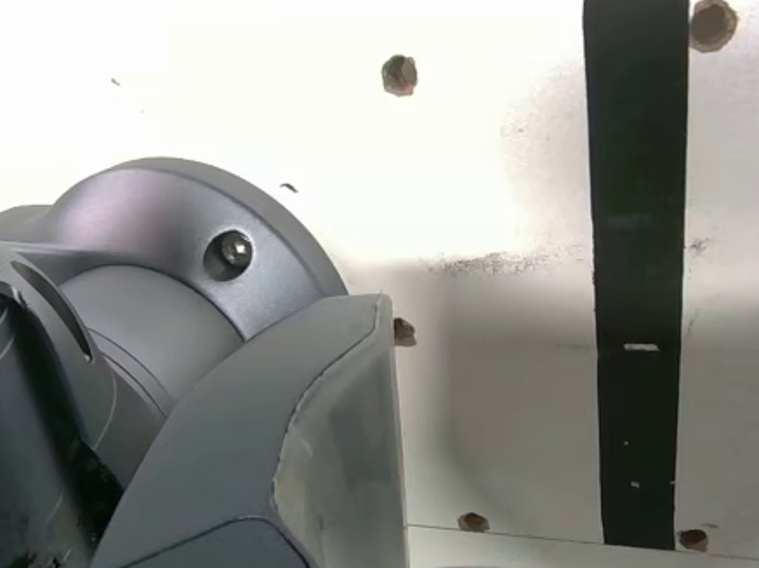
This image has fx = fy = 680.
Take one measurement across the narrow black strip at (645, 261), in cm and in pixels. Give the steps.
Physical span ~ 1.9 cm
Opposite edges: (594, 260), (681, 262)
Apparent span = sqrt((681 - 594)**2 + (262 - 260)**2) = 87 px
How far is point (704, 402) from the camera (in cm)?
17.1
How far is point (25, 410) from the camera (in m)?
0.11
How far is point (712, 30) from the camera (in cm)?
13.1
